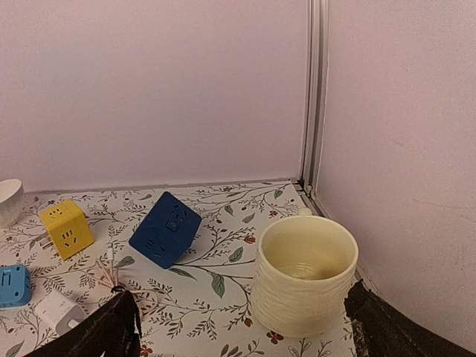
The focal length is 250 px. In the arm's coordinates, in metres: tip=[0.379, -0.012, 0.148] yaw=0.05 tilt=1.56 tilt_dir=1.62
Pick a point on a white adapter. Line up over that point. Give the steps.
White adapter: at (62, 314)
Going straight down, the gripper lands: below the picture
Offset right in the picture: about -0.182 m
Offset up in the picture: about 0.046 m
Picture right, in the arm's axes = (cos(yaw), sin(yaw)) = (cos(0.05), sin(0.05)) = (0.999, 0.050)
Picture up, in the arm's axes = (-sin(yaw), cos(yaw)) = (-0.050, 0.999)
Move = offset right * picture right + offset up * picture up = -0.182 * (0.999, 0.050) + 0.046 * (-0.050, 0.999) = (-0.184, 0.037) m
Goal = tip + move = (0.379, -0.012) + (-0.184, 0.037) = (0.195, 0.025) m
Distance to move = sqrt((-0.184)^2 + 0.037^2) = 0.188 m
Lined up before moving (within 0.02 m)? 0.188 >= 0.02, so no
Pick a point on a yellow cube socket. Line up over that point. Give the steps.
Yellow cube socket: at (65, 223)
Going straight down, the gripper lands: below the picture
Offset right in the picture: about -0.235 m
Offset up in the picture: about 0.164 m
Picture right, in the arm's axes = (cos(yaw), sin(yaw)) = (cos(0.05), sin(0.05)) = (0.999, 0.050)
Picture up, in the arm's axes = (-sin(yaw), cos(yaw)) = (-0.050, 0.999)
Move = offset right * picture right + offset up * picture up = -0.235 * (0.999, 0.050) + 0.164 * (-0.050, 0.999) = (-0.243, 0.152) m
Goal = tip + move = (0.379, -0.012) + (-0.243, 0.152) = (0.136, 0.140) m
Distance to move = sqrt((-0.243)^2 + 0.152^2) = 0.287 m
Lined up before moving (within 0.02 m)? 0.287 >= 0.02, so no
